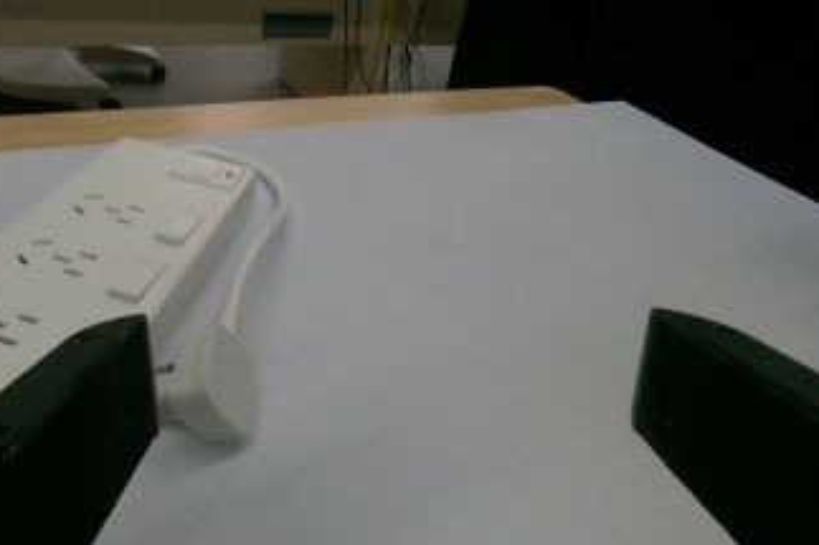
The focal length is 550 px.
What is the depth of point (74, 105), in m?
1.66
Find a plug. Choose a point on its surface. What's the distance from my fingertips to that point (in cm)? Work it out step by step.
Where the fingertips would meet: pixel (384, 340), depth: about 11.4 cm
Plug: pixel (211, 381), depth: about 19.8 cm
Forward = object depth - fingertip depth = 19.8 - 11.4 = 8.4 cm
Right of the fingertips: about -5.5 cm
Down from the fingertips: about 2.0 cm
Straight-line distance = sqrt(forward^2 + right^2 + down^2) = sqrt(8.4^2 + (-5.5)^2 + 2.0^2) = 10.2 cm
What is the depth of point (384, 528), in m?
0.20
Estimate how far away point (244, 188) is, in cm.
31.7
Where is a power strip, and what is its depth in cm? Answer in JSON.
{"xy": [107, 257], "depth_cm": 25.0}
